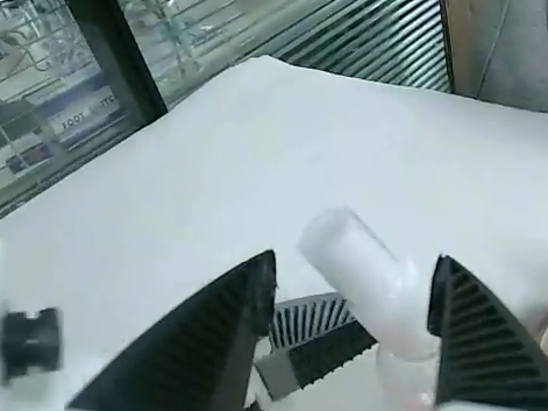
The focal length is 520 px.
Pixel (x=137, y=160) sits 65.9cm from the camera.
The camera depth at pixel (x=360, y=122) is 57.9cm.
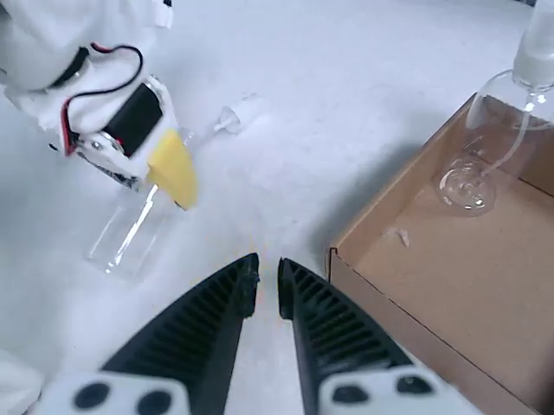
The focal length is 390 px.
Pixel (x=523, y=31) sits 38.2cm from the camera.
The camera depth at pixel (x=289, y=74) is 36.8cm.
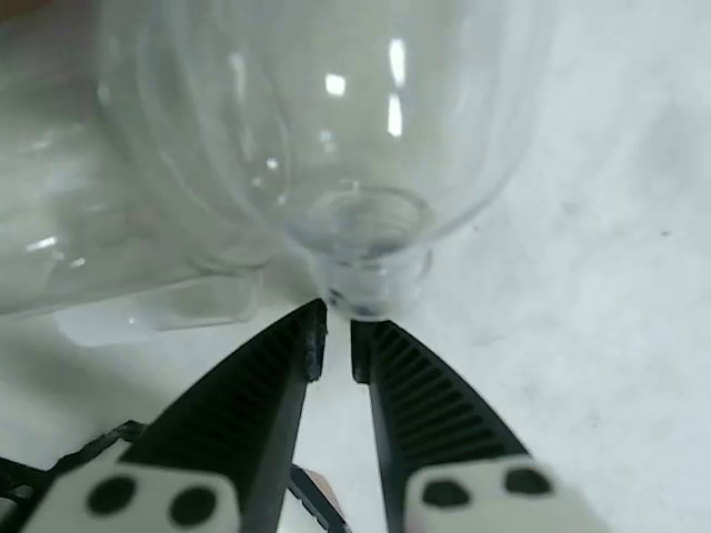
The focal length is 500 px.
Pixel (x=622, y=297) sits 10.6cm from the camera.
The camera depth at pixel (x=390, y=282) is 11.5cm.
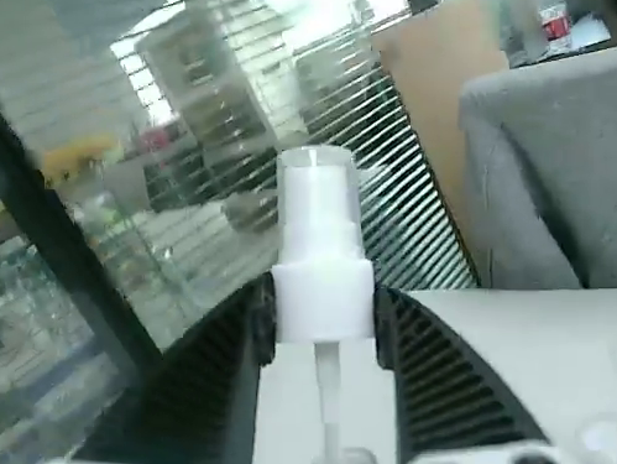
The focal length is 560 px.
Pixel (x=90, y=277) sits 69.0cm from the camera.
The camera depth at pixel (x=176, y=229) is 76.7cm.
